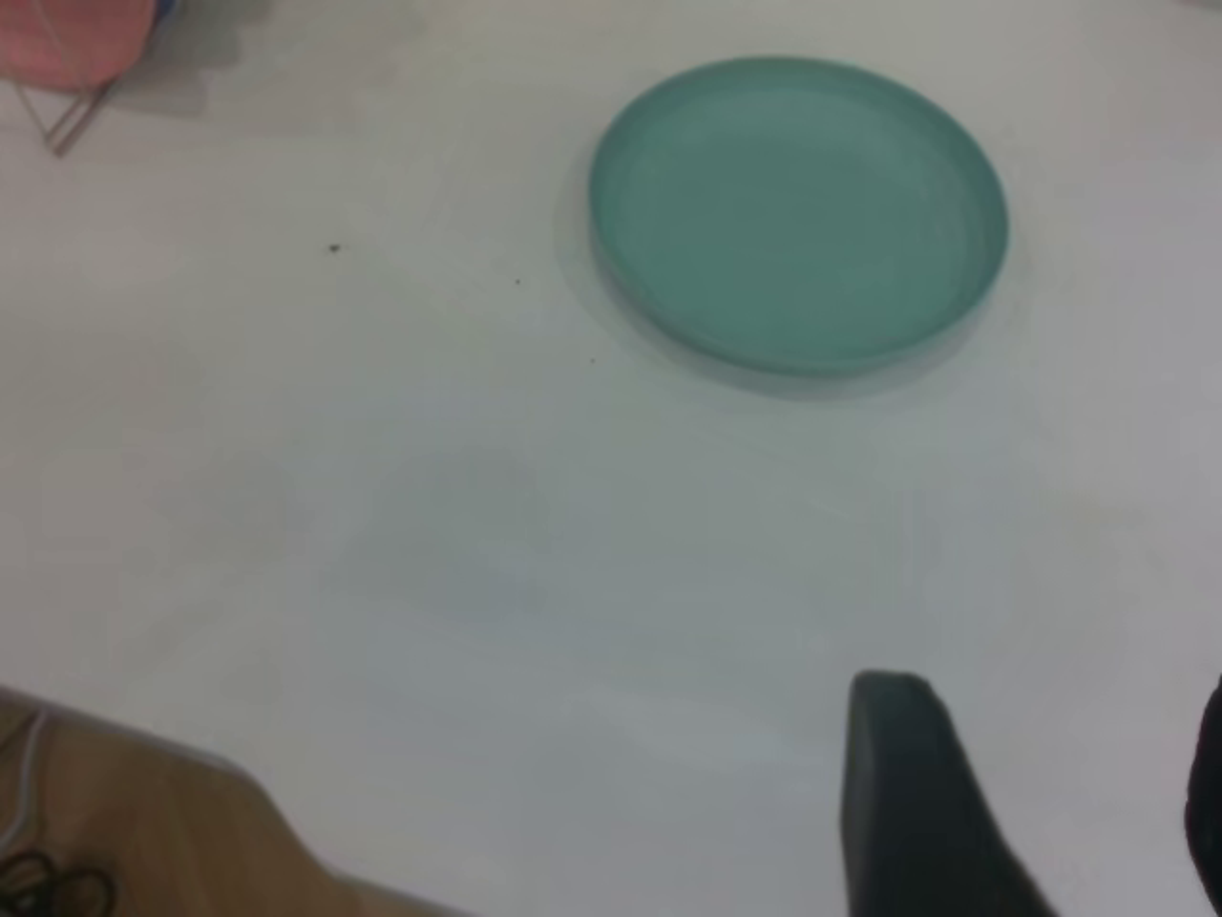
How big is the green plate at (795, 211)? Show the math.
Actual size ~ 20.0 cm
Edges: (592, 215), (1005, 215)
Size in the image = 1005 - 592 = 413 px
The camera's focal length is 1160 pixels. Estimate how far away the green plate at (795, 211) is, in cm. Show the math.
Distance from the camera = focal length * actual size / size in the image = 1160 * 20.0 / 413 = 56.2 cm
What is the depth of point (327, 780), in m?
0.431
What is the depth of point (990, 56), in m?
0.643
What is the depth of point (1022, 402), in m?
0.524
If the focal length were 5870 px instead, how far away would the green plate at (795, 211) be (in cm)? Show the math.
Distance from the camera = focal length * actual size / size in the image = 5870 * 20.0 / 413 = 284.3 cm
